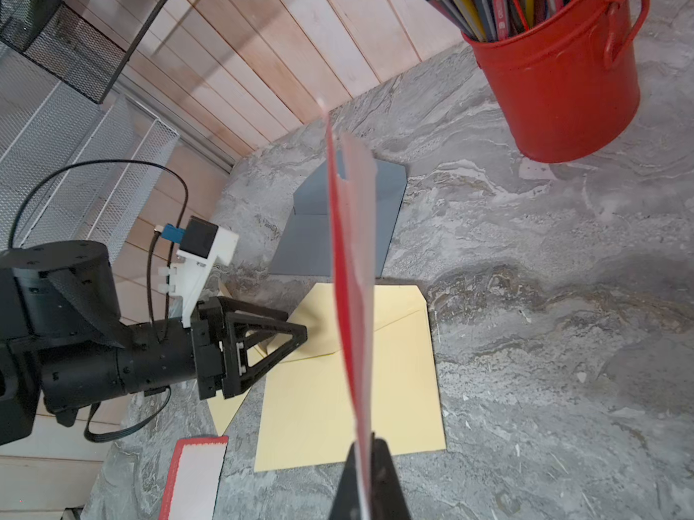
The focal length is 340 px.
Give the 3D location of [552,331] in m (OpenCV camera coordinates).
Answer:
(0.144, 0.047, 0.225)

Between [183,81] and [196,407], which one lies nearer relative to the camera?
[196,407]

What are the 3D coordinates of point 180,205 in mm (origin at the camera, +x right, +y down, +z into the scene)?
(-374, -115, 801)

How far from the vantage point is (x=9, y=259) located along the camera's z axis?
0.250 m

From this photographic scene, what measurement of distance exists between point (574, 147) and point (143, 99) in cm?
79.4

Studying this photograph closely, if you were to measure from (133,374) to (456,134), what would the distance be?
37.8 centimetres

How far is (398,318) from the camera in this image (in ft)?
1.051

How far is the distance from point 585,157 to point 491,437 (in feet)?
0.706

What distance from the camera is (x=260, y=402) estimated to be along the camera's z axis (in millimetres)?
408

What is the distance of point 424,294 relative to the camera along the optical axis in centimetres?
31.2

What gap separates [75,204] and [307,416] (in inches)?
22.62

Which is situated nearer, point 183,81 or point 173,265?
point 173,265

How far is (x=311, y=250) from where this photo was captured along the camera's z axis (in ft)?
1.536

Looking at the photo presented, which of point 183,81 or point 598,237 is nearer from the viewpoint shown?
point 598,237

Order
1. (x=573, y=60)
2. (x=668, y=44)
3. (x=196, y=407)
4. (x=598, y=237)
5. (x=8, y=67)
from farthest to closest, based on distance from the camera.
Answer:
1. (x=8, y=67)
2. (x=196, y=407)
3. (x=668, y=44)
4. (x=598, y=237)
5. (x=573, y=60)

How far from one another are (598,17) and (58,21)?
794mm

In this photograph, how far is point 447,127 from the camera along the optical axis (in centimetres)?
38.6

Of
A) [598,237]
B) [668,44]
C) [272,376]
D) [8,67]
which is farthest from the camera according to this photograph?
[8,67]

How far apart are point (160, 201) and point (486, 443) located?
2.561 feet

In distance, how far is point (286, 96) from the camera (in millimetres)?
651

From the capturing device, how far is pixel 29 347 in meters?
0.253

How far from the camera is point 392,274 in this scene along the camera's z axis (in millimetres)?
349

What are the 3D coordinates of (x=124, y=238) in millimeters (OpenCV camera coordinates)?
(-421, -37, 680)
